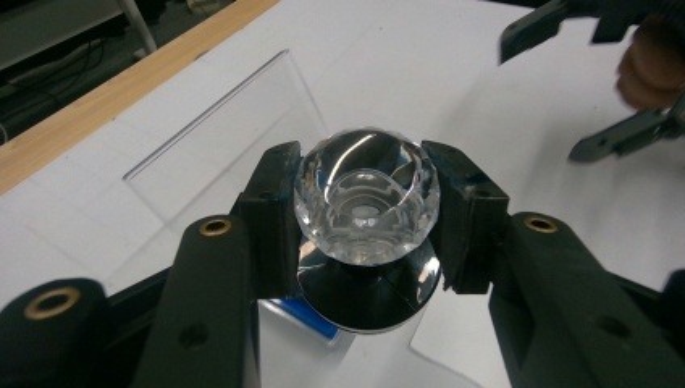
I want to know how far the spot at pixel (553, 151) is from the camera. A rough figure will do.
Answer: Approximately 300 mm
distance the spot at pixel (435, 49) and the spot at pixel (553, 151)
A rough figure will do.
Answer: Approximately 182 mm
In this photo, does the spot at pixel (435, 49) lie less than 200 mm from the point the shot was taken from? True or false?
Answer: False
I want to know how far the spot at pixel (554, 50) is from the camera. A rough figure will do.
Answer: Approximately 392 mm
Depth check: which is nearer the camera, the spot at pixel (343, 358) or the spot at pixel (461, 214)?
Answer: The spot at pixel (461, 214)
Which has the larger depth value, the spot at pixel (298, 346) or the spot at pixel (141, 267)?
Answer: The spot at pixel (141, 267)
